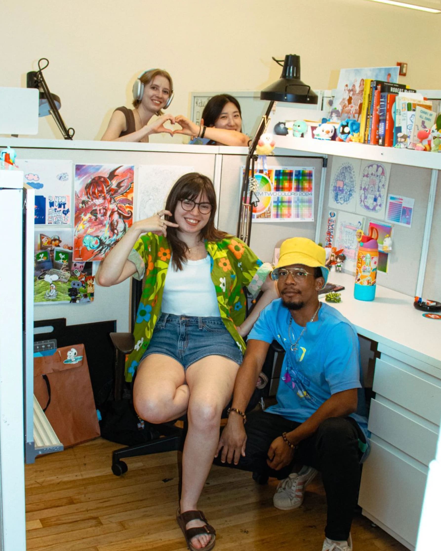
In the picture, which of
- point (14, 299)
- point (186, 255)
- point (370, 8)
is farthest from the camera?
point (370, 8)

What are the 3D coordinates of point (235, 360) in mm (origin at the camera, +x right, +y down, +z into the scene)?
(53, 303, 2166)

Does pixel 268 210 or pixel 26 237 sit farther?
pixel 268 210

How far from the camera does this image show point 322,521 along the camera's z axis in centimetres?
210

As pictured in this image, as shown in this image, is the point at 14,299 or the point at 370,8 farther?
the point at 370,8

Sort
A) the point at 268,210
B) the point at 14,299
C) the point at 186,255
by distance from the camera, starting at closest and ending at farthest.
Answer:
the point at 14,299
the point at 186,255
the point at 268,210

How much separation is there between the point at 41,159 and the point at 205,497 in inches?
54.2

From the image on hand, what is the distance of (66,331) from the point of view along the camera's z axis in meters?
2.46

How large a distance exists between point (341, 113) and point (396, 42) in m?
3.80

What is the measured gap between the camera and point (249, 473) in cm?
238

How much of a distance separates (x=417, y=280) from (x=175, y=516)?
1.29 m

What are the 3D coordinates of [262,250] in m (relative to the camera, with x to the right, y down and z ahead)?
(0.19, -0.11, 2.81)

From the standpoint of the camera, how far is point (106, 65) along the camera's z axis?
15.1ft

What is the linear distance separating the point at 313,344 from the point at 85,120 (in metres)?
3.25

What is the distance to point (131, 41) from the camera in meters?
4.65

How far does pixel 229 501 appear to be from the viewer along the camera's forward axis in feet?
7.13

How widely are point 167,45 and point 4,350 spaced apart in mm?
4237

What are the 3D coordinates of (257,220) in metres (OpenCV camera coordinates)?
(0.17, -0.25, 2.75)

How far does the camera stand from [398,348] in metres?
1.91

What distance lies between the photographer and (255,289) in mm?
2332

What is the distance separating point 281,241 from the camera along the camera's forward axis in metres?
2.83

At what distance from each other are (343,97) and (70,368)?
1584mm
